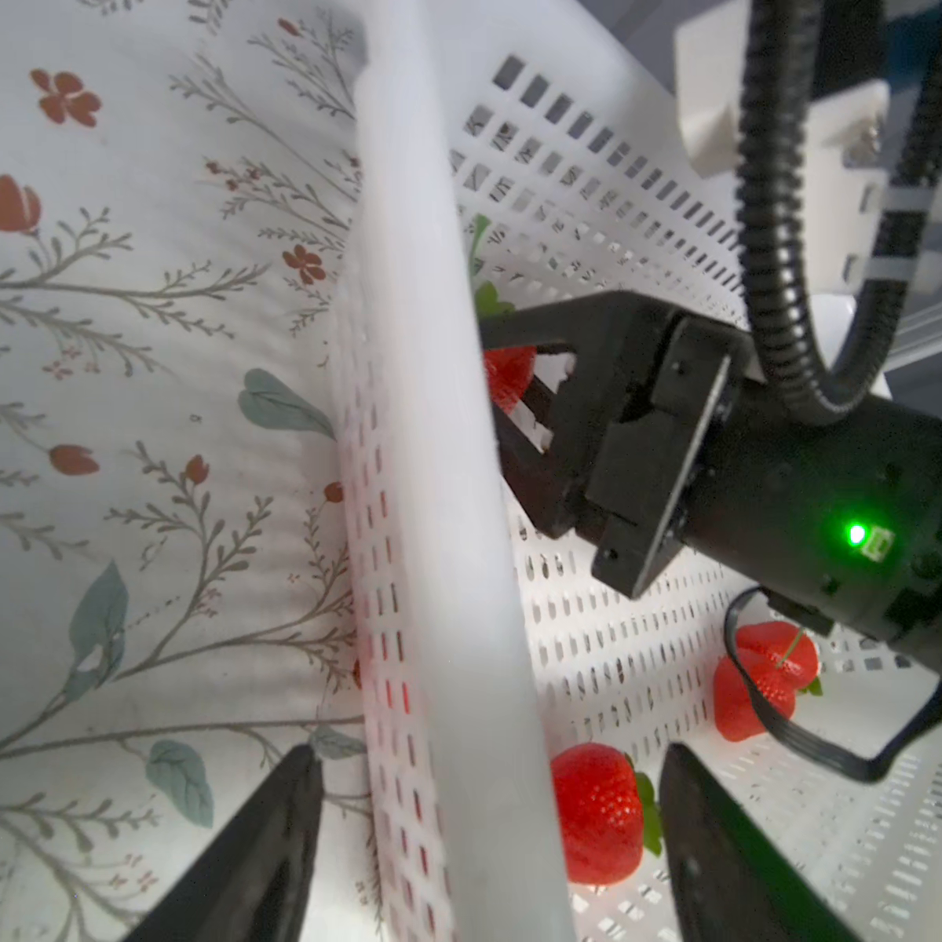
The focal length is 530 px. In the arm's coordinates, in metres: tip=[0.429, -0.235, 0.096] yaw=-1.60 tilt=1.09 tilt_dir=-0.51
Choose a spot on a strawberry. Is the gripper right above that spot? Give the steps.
Strawberry: pixel (599, 806)
Where the gripper would land: (305, 757)
Gap right in the image ≈ 0.079 m
Gap up in the image ≈ -0.013 m
Image right, in the arm's axes = (cos(yaw), sin(yaw)) = (cos(-1.60), sin(-1.60)) = (-0.029, -1.000)
Image up, in the arm's axes = (-sin(yaw), cos(yaw)) = (1.000, -0.029)
Move = gap right × image right + gap up × image up = 0.079 × (-0.029, -1.000) + (-0.013) × (1.000, -0.029) = (-0.015, -0.079) m
New position = tip + move = (0.429, -0.235) + (-0.015, -0.079) = (0.414, -0.314) m
Length of the move = √((-0.015)² + (-0.079)²) = 0.080 m
Lined up (within 0.02 m)? 0.080 ≥ 0.02, so no
